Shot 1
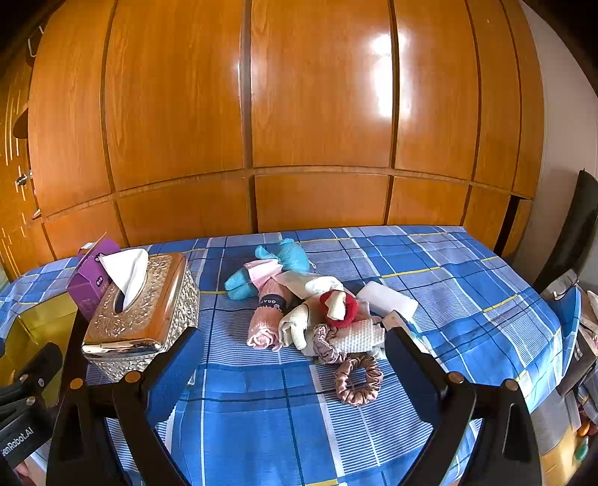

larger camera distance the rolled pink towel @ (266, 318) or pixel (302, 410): the rolled pink towel @ (266, 318)
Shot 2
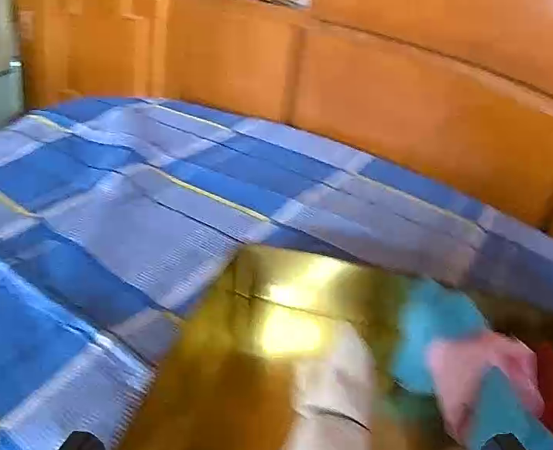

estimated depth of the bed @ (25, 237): 15.6 inches
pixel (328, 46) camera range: 24.4 inches
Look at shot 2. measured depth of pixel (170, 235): 16.8 inches
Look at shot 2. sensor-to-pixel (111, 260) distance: 15.1 inches
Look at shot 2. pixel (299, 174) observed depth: 21.8 inches
